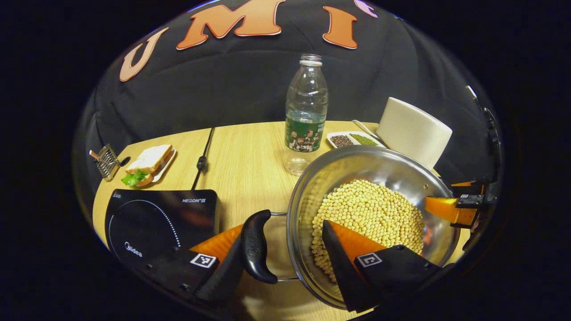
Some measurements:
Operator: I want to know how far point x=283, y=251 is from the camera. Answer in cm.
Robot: 15.2
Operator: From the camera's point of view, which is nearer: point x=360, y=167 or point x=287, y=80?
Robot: point x=360, y=167
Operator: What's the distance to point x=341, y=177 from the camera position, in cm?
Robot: 21.1
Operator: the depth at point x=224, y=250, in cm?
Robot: 7.9
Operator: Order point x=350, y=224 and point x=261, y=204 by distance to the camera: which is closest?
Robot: point x=350, y=224
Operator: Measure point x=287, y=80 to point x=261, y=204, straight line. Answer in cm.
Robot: 39.6
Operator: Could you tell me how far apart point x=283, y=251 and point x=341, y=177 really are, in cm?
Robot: 15.2
